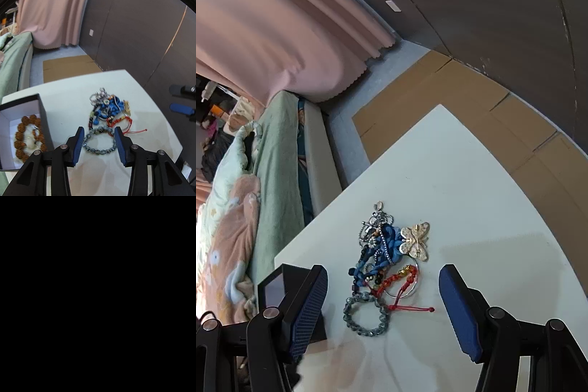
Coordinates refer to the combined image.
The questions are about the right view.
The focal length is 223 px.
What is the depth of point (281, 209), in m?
0.575
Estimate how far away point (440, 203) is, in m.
0.228
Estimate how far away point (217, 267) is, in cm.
52.7
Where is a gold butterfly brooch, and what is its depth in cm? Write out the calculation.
Location: (416, 242)
Endpoints: (413, 257), (415, 224)
Size in the image = sqrt((415 - 413)^2 + (257 - 224)^2) = 33 px
Real size ≈ 3.4 cm
Depth = focal length * real size / size in the image = 223 * 3.4 / 33 = 23.0 cm
